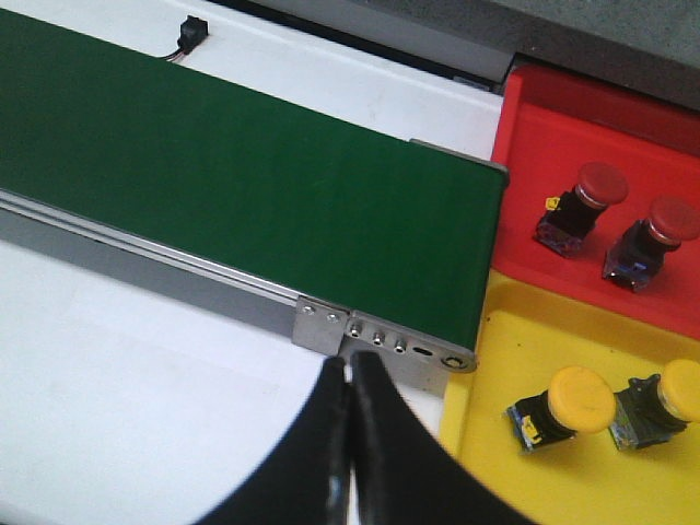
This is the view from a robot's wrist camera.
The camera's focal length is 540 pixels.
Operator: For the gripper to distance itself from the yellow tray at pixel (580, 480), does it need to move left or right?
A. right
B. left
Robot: B.
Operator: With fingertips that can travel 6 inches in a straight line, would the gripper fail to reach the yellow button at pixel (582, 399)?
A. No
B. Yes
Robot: B.
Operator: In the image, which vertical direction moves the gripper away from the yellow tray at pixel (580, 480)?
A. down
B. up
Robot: B.
